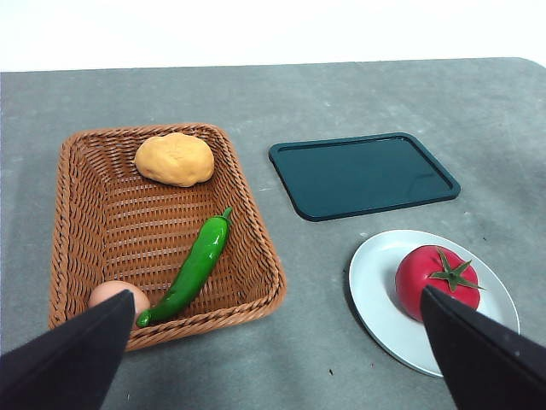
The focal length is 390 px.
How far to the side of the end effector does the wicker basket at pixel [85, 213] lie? Left by 8.2 inches
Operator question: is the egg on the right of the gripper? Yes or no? No
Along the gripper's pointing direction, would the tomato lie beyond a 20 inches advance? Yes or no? No
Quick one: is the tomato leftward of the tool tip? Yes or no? No
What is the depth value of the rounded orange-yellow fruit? 18.1 inches
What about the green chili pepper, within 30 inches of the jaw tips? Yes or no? Yes
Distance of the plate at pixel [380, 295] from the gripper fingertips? 13.4 inches
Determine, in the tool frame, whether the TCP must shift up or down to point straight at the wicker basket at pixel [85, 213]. Down
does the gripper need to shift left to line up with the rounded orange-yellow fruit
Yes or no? Yes
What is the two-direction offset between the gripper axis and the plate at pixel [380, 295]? Right by 4.4 inches / down by 6.9 inches
